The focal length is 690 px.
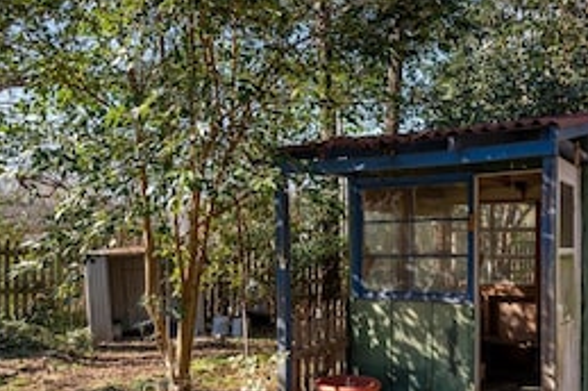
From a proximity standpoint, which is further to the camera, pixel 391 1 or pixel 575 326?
pixel 391 1

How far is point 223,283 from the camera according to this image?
1109 cm

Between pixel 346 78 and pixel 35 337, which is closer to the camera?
pixel 346 78

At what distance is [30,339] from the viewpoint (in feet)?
34.4

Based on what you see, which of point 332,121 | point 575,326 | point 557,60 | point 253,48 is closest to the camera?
point 575,326

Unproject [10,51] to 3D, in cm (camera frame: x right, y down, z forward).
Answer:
(-215, -110, 637)

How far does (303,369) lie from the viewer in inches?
225

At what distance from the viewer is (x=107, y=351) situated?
10.4 m

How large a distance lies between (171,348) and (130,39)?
307cm

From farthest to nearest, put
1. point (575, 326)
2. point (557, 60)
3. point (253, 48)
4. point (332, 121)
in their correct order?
1. point (557, 60)
2. point (332, 121)
3. point (253, 48)
4. point (575, 326)

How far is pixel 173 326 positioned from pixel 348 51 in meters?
6.78

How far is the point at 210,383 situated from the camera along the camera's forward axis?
7692 millimetres

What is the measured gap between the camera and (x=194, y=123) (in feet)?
17.3

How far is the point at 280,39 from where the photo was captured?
6046 millimetres

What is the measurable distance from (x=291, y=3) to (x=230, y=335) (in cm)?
618

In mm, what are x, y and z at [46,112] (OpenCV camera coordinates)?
(-2003, -655, 6664)

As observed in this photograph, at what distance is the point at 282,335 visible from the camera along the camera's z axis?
5.52m

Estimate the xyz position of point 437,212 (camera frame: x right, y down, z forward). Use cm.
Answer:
(117, 14, 557)

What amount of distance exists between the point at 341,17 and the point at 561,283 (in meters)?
3.11

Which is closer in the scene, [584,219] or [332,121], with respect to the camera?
[584,219]

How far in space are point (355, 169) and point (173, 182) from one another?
1.29 meters

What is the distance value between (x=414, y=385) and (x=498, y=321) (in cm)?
194

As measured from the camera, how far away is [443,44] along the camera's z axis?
22.6 feet
